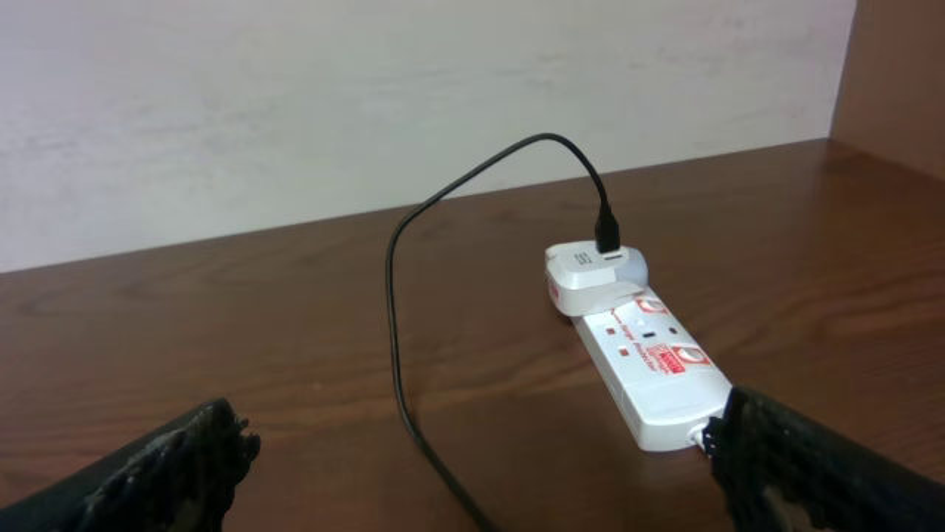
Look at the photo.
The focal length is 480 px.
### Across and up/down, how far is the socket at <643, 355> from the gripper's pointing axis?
right: 110 mm, down: 107 mm

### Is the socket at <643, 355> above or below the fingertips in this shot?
above

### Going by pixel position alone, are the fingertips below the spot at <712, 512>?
no

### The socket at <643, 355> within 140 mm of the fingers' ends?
no

